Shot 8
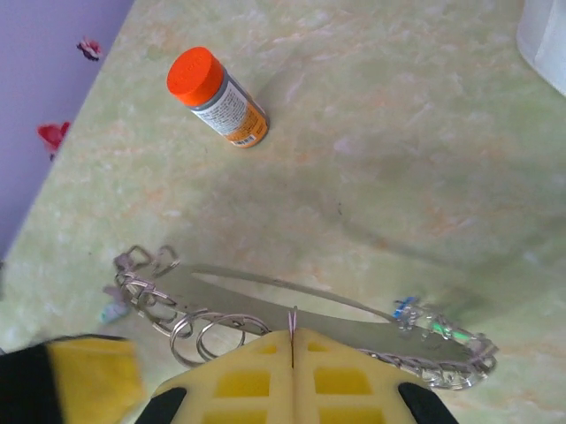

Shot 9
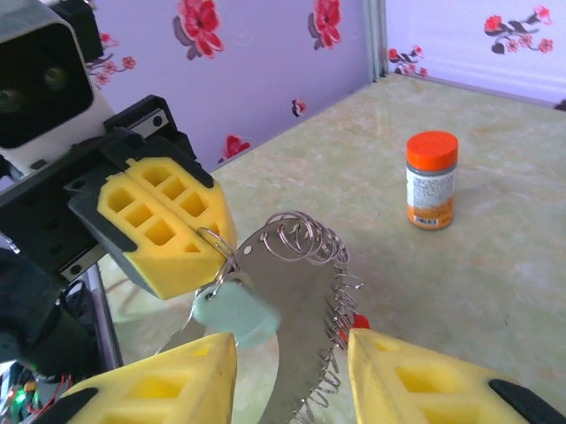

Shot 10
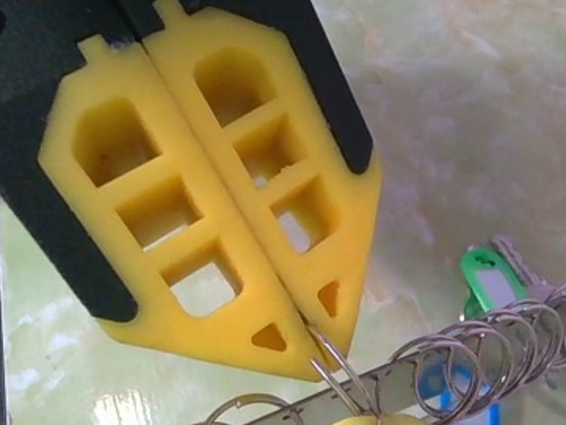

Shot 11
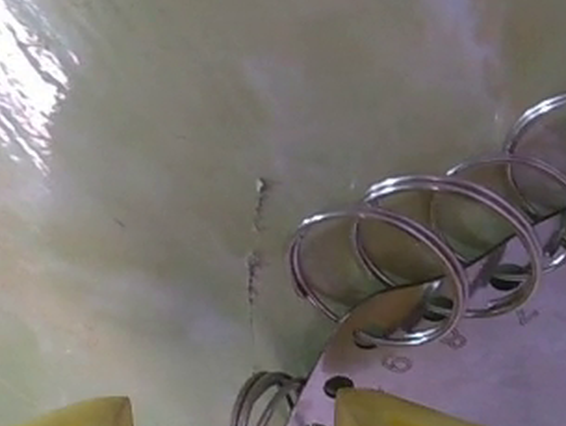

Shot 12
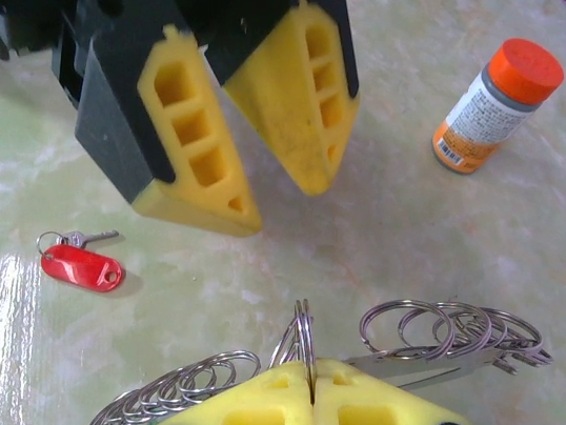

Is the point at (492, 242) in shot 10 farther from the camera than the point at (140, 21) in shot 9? No
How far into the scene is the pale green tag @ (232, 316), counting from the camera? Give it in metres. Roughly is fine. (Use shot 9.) 0.15 m
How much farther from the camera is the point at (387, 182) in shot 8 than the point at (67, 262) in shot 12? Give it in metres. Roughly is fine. 0.05 m
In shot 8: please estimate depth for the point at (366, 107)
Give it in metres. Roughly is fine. 0.34 m
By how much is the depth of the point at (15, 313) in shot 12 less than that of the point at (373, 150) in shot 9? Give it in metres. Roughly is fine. 0.33 m
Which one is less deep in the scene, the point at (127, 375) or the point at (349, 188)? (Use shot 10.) The point at (349, 188)
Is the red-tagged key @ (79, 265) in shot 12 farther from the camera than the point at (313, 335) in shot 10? Yes
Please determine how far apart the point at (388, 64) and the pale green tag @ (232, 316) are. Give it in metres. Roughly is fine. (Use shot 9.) 0.83 m
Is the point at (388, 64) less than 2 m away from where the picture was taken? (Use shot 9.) Yes
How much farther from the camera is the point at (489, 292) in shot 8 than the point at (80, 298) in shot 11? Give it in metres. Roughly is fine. 0.15 m
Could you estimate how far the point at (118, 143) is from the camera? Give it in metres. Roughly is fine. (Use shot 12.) 0.11 m
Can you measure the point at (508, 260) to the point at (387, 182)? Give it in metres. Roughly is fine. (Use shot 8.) 0.11 m
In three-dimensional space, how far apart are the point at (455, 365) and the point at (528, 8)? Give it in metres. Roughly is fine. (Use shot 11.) 0.05 m
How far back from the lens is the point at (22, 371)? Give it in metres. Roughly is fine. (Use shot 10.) 0.28 m
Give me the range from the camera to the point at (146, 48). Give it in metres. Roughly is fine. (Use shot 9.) 0.58 m
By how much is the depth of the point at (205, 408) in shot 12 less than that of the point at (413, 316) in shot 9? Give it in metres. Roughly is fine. 0.27 m
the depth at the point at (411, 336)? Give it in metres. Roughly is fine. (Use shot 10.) 0.25 m
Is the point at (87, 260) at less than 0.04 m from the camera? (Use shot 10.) No
